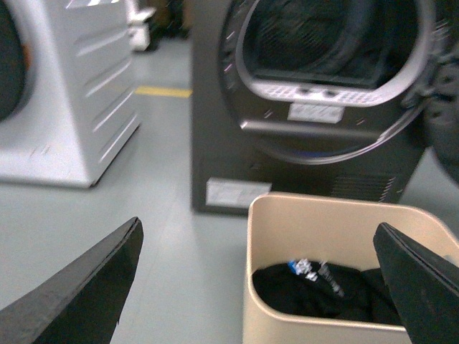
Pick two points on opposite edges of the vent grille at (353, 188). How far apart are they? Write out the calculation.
Real span ≈ 15.8 cm
Edges: (333, 188), (391, 188)
Span in the image = 391 − 333 = 58 px
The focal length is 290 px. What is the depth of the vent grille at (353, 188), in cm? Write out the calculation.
Distance from the camera = focal length × real span / span in the image = 290 × 15.8 / 58 = 79.0 cm
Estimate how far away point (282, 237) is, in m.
0.637
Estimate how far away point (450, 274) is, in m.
0.072
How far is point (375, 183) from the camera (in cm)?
77.4
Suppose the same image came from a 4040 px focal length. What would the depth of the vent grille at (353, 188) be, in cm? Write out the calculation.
Distance from the camera = focal length × real span / span in the image = 4040 × 15.8 / 58 = 1100.6 cm
